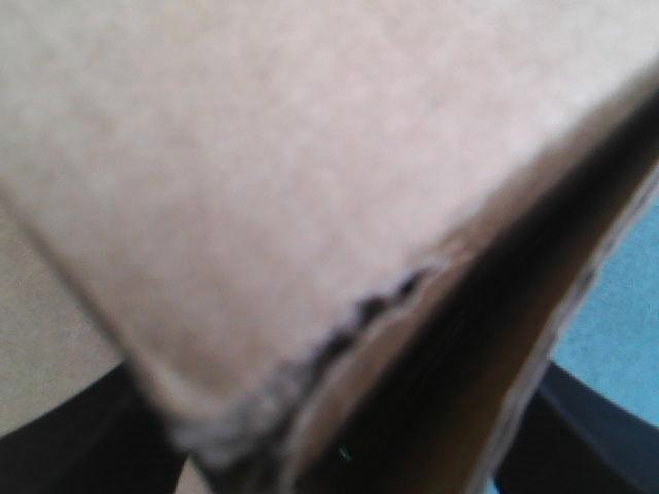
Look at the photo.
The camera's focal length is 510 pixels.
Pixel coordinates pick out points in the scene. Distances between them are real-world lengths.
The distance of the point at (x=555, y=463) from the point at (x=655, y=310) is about 0.17 m.
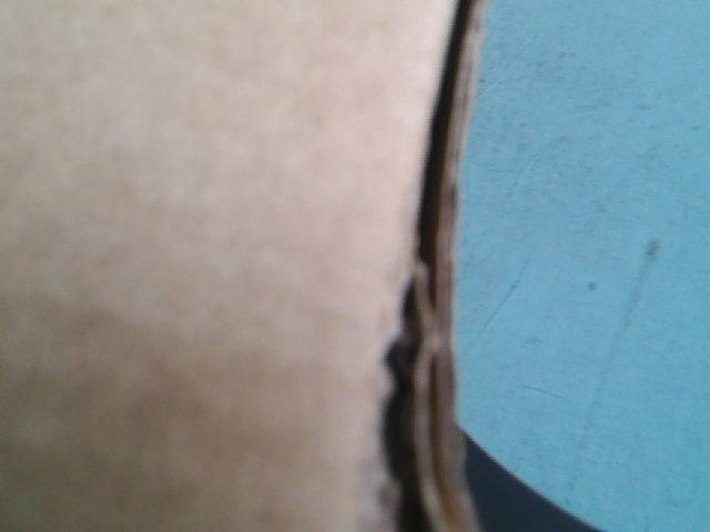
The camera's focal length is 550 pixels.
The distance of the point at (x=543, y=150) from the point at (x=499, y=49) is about 0.06 m.
